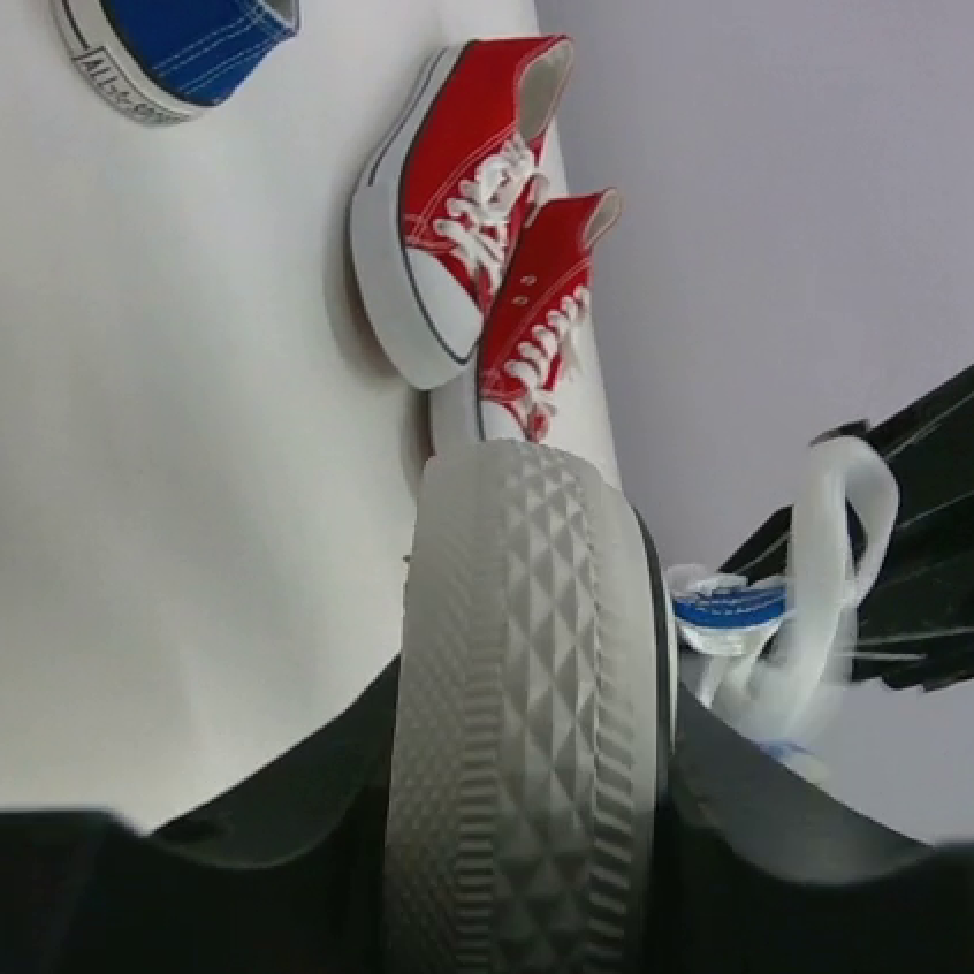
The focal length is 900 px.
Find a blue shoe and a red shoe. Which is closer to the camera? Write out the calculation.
Blue shoe: at (166, 54), depth ≈ 31.1 cm
Red shoe: at (447, 192), depth ≈ 45.8 cm
Depths: 31.1 < 45.8
Closer to the camera: blue shoe
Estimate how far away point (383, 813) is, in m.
0.078
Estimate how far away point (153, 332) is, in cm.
33.8
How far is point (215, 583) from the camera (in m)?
0.353
